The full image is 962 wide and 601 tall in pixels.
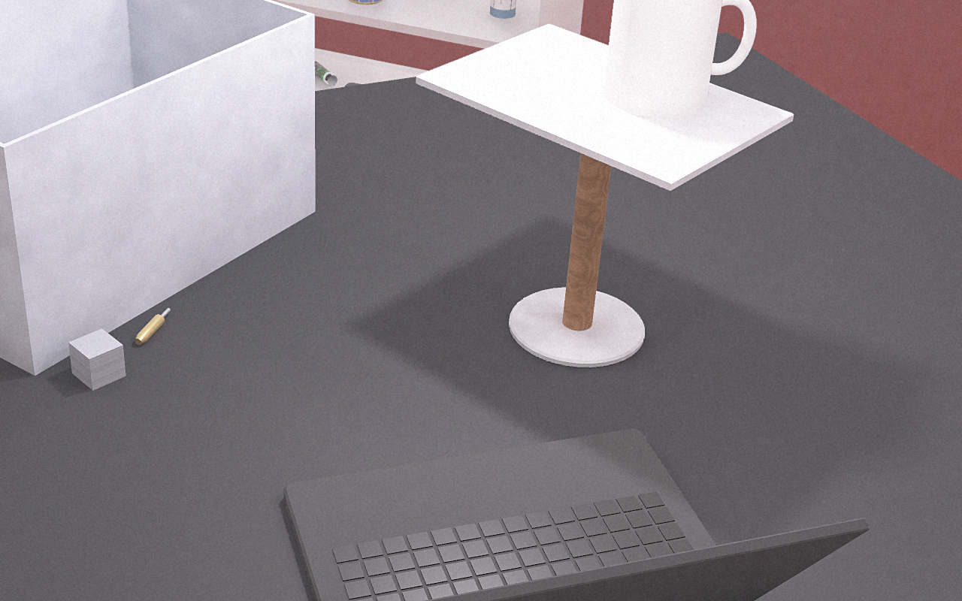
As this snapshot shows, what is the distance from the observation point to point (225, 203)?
1360 mm

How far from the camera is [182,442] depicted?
1.16 meters

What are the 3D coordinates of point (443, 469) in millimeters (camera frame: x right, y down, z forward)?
(-30, 135, 1128)

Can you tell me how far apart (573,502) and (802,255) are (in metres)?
0.50

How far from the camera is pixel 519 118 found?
1.15 meters

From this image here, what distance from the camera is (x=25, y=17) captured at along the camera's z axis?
1.40 meters

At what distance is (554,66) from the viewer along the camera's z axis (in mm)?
1246

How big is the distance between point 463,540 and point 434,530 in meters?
0.02

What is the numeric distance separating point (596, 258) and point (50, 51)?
0.61m

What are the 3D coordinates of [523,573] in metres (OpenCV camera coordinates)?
(0.031, 0.200, 1.031)

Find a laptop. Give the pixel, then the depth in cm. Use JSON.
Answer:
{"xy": [534, 531], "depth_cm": 107.1}

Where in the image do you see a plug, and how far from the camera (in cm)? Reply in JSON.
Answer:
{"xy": [151, 327], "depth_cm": 127.6}

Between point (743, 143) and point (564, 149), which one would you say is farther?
point (564, 149)

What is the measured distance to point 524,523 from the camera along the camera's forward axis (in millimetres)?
1078

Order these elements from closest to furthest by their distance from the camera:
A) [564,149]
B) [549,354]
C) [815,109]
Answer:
[549,354] < [564,149] < [815,109]

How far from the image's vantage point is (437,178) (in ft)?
5.16

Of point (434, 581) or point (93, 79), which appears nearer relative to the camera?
point (434, 581)

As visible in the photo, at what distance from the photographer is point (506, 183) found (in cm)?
157.2

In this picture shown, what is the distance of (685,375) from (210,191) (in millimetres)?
477
